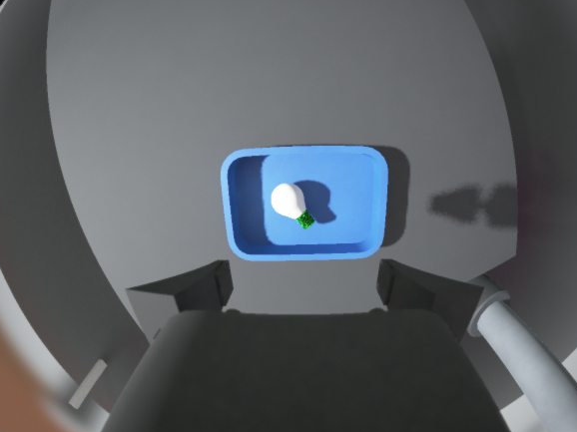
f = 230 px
To line the gripper up with the point at (353,94), it should move 1.8 in right and 4.3 in up.
To line the gripper up with the tray @ (328,197), it should move 0.9 in right and 0.3 in up.
To line the gripper up with the bulb @ (291,204), it should move 0.4 in left and 0.3 in up.
To line the gripper up with the point at (217,2), it should move 3.6 in left and 9.0 in up.
To line the gripper up with the point at (154,79), it should move 6.3 in left and 5.7 in up.
The fingertips would draw level with the bulb @ (291,204) after a forward move of 3.9 in.
